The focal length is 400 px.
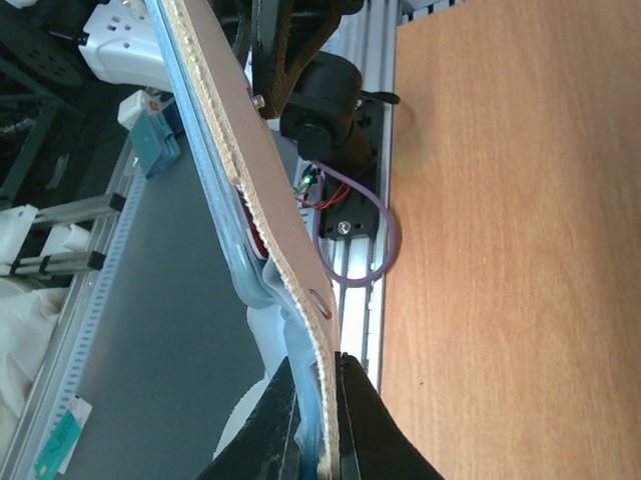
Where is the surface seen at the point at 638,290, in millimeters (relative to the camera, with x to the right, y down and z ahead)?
(244, 41, 296)

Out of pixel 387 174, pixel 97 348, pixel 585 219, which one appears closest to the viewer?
pixel 585 219

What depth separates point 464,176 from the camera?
40.9 cm

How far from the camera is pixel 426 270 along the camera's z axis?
388mm

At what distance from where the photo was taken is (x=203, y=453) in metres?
0.423

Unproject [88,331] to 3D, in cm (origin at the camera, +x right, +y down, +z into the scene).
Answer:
(-36.3, 15.0, 62.0)

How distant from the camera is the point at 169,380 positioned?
0.491 metres

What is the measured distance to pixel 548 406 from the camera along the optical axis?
0.294 metres

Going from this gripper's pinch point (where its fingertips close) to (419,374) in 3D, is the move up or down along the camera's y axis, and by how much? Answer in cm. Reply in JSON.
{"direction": "down", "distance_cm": 8.9}

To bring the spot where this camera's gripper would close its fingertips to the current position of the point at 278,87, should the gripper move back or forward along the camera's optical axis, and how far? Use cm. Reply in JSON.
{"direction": "forward", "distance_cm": 2.4}

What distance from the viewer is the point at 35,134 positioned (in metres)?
3.119

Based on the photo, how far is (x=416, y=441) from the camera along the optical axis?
330mm

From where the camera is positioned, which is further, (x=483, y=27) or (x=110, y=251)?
(x=110, y=251)

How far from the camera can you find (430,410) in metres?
0.334

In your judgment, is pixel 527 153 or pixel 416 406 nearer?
pixel 416 406

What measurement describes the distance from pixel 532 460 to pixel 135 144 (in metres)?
0.729

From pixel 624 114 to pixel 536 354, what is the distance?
23.4 centimetres

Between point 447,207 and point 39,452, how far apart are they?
644 mm

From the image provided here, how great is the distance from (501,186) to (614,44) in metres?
0.181

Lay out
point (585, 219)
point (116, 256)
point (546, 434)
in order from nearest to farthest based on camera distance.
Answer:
point (546, 434) → point (585, 219) → point (116, 256)

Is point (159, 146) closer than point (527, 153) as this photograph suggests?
No

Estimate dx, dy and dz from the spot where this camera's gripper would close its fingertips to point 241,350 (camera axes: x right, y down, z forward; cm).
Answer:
(-8.8, 9.7, 35.9)

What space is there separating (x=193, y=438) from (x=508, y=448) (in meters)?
0.323

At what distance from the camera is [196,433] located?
1.440 feet

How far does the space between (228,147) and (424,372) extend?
1.061 ft

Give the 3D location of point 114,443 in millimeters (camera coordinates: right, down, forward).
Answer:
(-256, 261, 492)

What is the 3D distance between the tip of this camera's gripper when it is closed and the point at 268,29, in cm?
9.6
